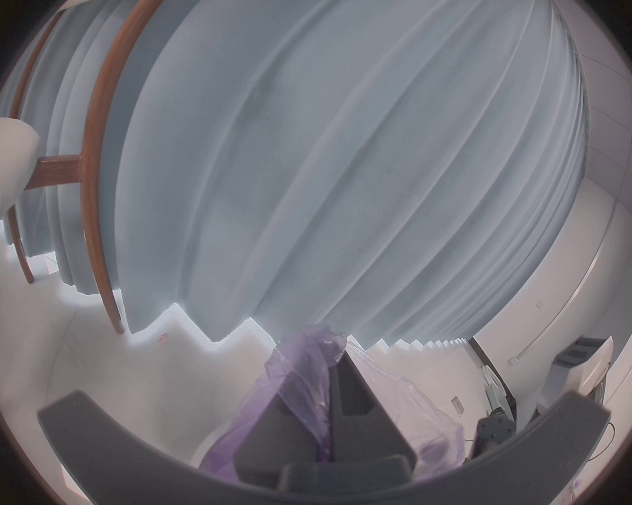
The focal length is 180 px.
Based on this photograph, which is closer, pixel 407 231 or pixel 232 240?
pixel 232 240

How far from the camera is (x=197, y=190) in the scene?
249mm

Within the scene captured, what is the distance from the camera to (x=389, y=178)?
0.28 meters

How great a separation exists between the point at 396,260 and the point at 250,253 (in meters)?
0.34

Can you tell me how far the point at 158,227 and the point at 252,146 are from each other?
0.19 m

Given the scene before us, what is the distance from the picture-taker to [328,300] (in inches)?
14.22

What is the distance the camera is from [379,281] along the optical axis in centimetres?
44.5

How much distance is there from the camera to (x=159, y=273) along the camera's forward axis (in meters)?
0.28

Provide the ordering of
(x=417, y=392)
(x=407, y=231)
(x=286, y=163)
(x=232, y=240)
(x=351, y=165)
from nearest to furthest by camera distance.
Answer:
(x=286, y=163) → (x=232, y=240) → (x=351, y=165) → (x=407, y=231) → (x=417, y=392)

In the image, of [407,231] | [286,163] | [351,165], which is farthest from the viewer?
[407,231]

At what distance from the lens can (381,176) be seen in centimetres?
28.3

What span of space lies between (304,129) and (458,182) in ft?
1.21

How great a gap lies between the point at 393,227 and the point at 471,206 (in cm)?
24.3

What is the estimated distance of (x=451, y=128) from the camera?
0.733 feet

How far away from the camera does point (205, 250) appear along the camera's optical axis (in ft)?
0.88

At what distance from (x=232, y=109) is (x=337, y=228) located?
26.0 centimetres

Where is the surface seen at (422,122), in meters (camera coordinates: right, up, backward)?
(0.184, 0.227, -0.239)

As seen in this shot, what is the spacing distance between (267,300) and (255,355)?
0.19 meters

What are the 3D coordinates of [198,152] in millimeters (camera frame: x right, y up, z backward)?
(-170, 144, -211)

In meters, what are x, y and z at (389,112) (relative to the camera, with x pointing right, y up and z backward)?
(0.130, 0.250, -0.254)

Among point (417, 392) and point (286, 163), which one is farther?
point (417, 392)

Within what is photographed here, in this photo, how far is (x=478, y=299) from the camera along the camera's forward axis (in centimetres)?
80.2

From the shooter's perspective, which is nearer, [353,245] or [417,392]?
[353,245]
